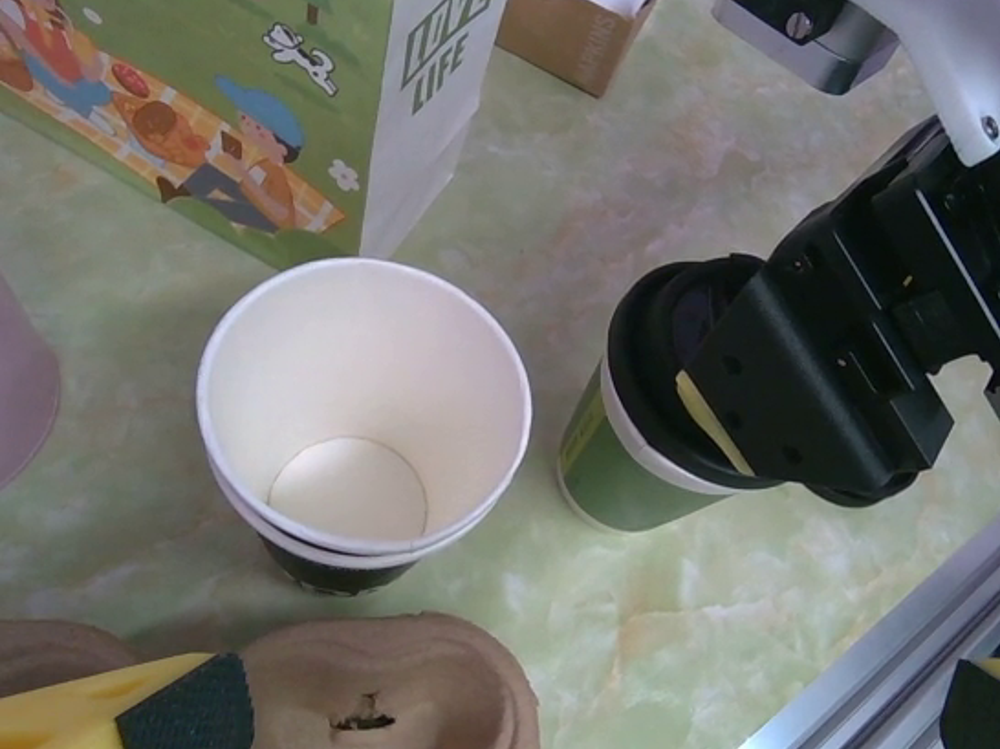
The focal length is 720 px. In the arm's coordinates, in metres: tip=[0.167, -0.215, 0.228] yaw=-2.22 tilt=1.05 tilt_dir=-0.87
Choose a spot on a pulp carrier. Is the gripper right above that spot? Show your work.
Pulp carrier: at (387, 735)
Going straight down, the gripper lands at: (404, 747)
Gap right in the picture ≈ -0.007 m
Gap up in the picture ≈ 0.004 m
Picture right, in the arm's axes = (cos(yaw), sin(yaw)) = (cos(-2.22), sin(-2.22)) = (-0.605, -0.797)
Picture up, in the arm's axes = (-sin(yaw), cos(yaw)) = (0.797, -0.605)
Move = gap right · picture right + gap up · picture up = -0.007 · (-0.605, -0.797) + 0.004 · (0.797, -0.605) = (0.007, 0.003) m
New position = tip + move = (0.167, -0.215) + (0.007, 0.003) = (0.174, -0.212) m
Distance to move = √(0.007² + 0.003²) = 0.008 m
Lined up (within 0.02 m)? 0.008 < 0.02, so yes
